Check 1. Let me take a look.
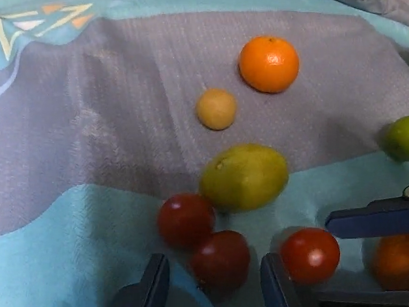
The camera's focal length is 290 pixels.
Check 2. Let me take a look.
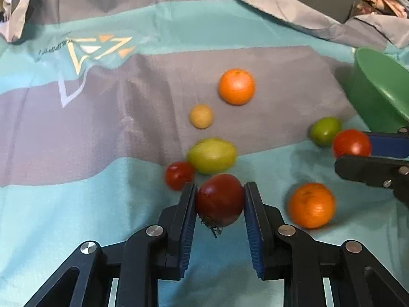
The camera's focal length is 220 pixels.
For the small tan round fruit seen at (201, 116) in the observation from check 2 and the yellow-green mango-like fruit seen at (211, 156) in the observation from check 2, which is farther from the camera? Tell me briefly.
Looks like the small tan round fruit.

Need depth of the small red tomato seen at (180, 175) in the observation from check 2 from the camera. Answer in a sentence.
The small red tomato seen at (180, 175) in the observation from check 2 sits about 186 millimeters away.

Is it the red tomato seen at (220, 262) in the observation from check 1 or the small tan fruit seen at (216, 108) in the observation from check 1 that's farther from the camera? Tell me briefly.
That's the small tan fruit.

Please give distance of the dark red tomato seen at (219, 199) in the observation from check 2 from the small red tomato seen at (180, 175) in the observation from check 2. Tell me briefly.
~88 millimeters

